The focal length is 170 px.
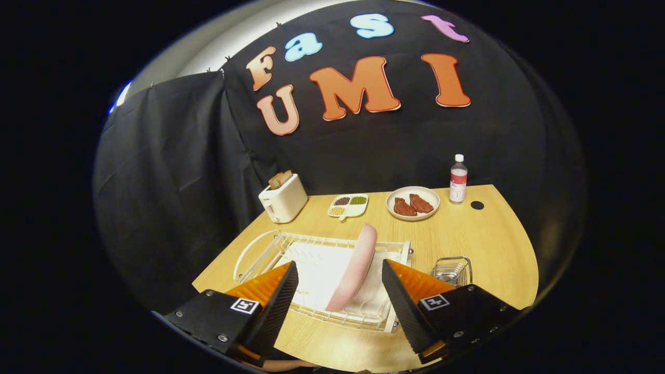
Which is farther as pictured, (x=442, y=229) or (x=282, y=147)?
(x=282, y=147)

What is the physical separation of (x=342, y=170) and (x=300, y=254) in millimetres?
518

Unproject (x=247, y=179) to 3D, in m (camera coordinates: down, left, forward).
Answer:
(-0.104, 0.583, 0.988)

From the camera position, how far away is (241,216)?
0.988 metres

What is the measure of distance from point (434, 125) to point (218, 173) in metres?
1.163

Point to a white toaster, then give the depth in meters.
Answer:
(283, 200), 0.644 meters

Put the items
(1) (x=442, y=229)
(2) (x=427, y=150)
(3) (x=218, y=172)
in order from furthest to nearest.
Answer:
(3) (x=218, y=172), (2) (x=427, y=150), (1) (x=442, y=229)

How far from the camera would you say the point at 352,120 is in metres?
0.674

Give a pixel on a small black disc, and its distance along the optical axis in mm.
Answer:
(477,205), 442 mm

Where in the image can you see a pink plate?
[354,267]

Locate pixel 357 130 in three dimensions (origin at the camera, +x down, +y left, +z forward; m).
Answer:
(-0.319, -0.088, 0.690)

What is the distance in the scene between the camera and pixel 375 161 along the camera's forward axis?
743mm

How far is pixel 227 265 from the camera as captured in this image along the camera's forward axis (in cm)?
51.2

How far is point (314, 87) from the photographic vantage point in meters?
0.631

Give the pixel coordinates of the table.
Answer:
[483, 244]

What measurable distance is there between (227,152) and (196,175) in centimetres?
26.2

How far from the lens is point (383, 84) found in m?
0.526

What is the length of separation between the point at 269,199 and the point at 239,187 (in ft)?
1.677

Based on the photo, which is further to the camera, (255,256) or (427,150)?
(427,150)

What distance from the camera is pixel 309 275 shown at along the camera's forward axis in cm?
39.9

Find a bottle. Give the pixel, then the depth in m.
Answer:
(457, 179), 0.453 m

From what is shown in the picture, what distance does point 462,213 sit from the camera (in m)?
0.442

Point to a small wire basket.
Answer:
[453,270]
